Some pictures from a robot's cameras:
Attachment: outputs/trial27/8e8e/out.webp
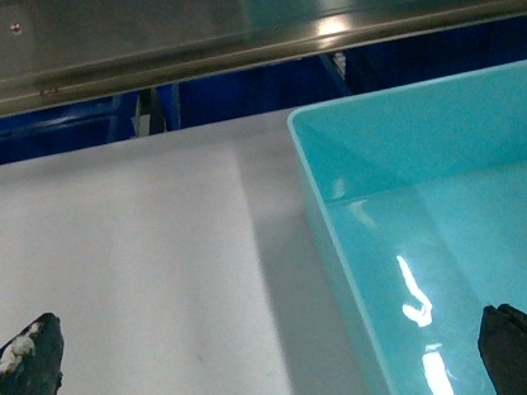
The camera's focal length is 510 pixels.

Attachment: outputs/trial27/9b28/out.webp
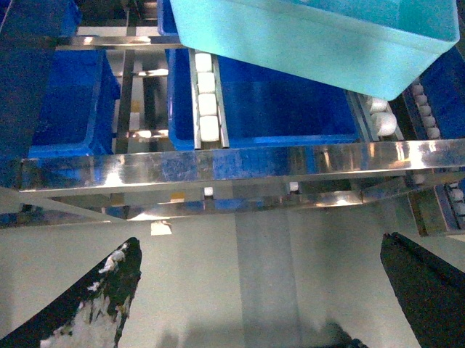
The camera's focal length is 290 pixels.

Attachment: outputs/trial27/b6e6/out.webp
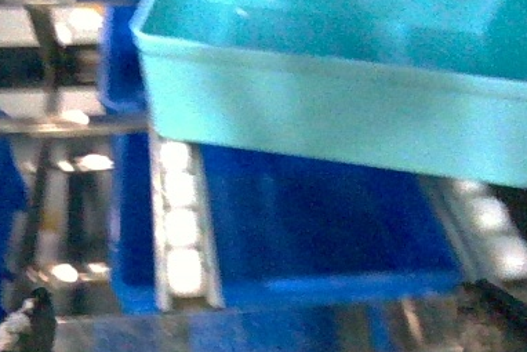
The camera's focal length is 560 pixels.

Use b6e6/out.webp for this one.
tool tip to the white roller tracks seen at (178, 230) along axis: 24.7 cm
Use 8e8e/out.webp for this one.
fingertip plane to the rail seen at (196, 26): 36.8 cm
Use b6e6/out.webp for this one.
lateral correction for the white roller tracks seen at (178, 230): 3.0 cm to the left
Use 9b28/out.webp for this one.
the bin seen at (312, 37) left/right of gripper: right
